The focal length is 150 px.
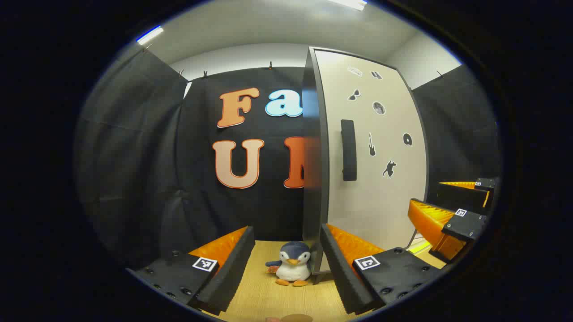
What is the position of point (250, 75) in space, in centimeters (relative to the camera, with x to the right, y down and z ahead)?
(-25.7, -72.5, 84.5)

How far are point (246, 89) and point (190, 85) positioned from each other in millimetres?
541

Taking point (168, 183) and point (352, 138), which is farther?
point (168, 183)

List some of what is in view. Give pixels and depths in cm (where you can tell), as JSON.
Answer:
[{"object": "table", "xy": [268, 299]}, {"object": "toy penguin", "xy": [292, 266], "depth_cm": 35.2}]

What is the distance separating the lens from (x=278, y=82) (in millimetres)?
842

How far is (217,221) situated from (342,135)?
88.3 centimetres

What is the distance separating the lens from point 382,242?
0.285 m

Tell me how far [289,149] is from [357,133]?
1.523 feet

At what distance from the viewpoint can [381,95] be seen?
308 mm

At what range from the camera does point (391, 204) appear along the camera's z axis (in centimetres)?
29.3

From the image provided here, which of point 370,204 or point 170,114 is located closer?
point 370,204

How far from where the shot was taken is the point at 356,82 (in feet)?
1.029

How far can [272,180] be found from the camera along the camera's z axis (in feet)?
2.447

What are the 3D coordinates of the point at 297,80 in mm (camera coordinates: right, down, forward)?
(83, -647, 846)

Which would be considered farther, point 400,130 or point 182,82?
point 182,82

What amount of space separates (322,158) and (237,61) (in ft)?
3.969

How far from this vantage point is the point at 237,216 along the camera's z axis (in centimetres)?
74.7

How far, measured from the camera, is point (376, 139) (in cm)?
30.1
